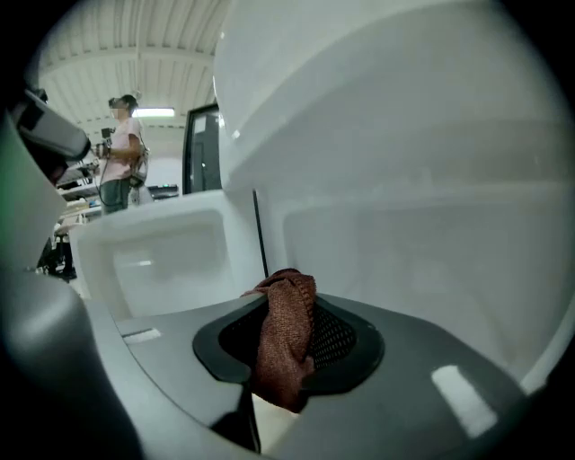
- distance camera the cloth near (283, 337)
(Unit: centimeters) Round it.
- Roughly 7 centimeters
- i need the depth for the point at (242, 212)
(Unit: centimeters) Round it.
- Roughly 12 centimeters
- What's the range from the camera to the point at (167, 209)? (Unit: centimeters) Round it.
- Roughly 11 centimeters
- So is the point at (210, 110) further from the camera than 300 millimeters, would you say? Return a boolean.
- True
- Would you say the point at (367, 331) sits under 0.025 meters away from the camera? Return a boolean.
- False
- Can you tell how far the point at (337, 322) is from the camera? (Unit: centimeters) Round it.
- Roughly 6 centimeters
